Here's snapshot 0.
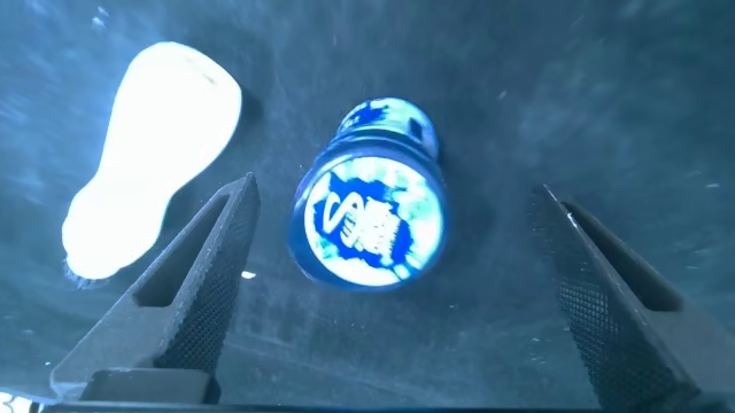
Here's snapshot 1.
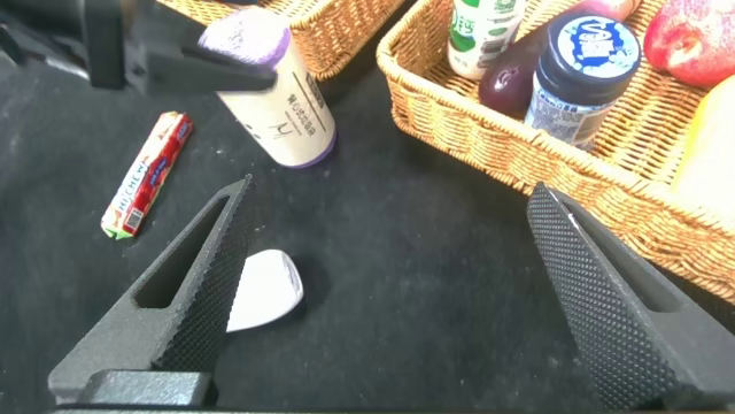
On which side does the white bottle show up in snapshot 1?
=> right
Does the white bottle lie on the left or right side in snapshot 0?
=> left
